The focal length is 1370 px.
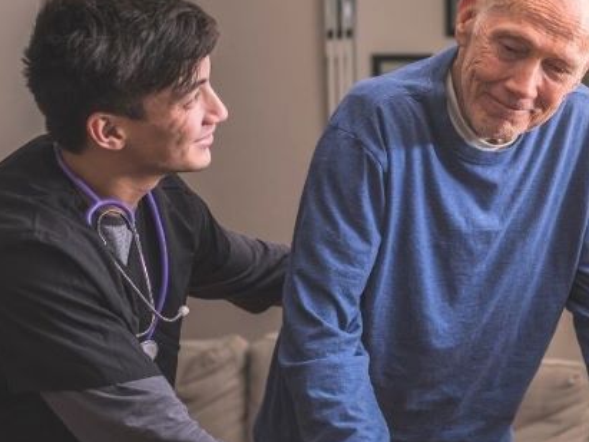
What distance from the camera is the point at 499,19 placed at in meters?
1.67

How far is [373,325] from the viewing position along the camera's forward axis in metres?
1.76

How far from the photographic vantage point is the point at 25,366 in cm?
171

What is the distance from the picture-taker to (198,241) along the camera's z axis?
6.81 ft

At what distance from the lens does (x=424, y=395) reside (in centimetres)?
182

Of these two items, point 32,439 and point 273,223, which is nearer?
point 32,439

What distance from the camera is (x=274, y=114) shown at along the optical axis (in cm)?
448

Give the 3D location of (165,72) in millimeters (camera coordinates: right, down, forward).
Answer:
(-168, -193, 1785)

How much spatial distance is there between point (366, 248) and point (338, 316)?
9 centimetres

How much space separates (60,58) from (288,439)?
0.60m

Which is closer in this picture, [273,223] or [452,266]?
[452,266]

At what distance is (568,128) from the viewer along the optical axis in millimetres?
1853

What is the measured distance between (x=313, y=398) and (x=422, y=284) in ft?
0.72

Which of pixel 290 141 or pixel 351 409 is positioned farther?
pixel 290 141

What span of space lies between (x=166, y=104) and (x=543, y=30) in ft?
1.65

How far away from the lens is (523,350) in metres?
1.86

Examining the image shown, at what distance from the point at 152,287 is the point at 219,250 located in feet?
0.70

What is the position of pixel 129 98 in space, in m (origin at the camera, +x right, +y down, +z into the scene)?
(-0.21, -0.16, 1.78)

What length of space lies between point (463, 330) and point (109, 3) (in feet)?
2.07

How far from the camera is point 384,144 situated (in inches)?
68.2

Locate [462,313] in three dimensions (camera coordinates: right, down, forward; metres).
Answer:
(0.22, 0.12, 1.78)
